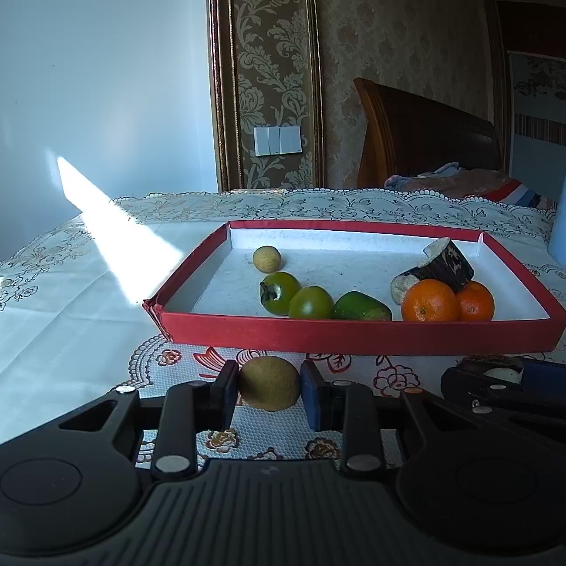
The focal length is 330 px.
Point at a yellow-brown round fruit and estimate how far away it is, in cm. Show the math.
Pixel: (268, 382)
Opposite edges: (268, 356), (268, 411)
Size in pixels = 411 - 356 = 55 px
True size ≈ 2.5 cm
Depth = focal length × true size / size in pixels = 330 × 2.5 / 55 = 15.0 cm
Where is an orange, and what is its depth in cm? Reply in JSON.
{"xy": [430, 299], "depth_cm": 20.3}
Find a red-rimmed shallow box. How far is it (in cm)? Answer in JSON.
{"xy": [208, 303], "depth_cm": 28.1}
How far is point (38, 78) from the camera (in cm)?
54.3
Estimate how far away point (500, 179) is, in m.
1.432
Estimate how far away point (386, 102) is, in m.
1.108
